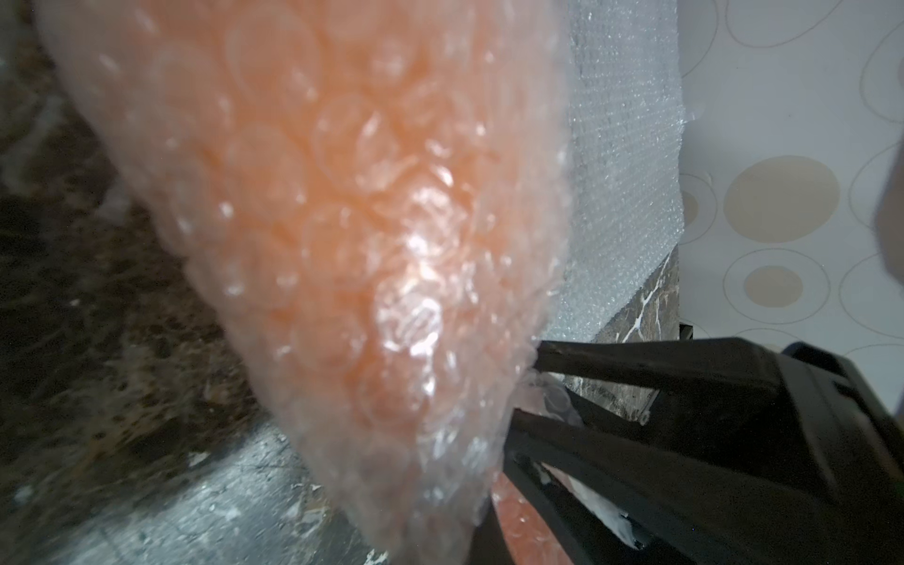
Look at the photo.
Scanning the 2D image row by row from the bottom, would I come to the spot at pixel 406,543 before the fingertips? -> Yes.
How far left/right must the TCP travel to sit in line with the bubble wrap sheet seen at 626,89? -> Maybe 16.6 centimeters to the right.
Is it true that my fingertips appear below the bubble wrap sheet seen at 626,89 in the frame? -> Yes.
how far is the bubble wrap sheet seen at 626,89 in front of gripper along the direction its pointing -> Close to 27.4 centimeters.
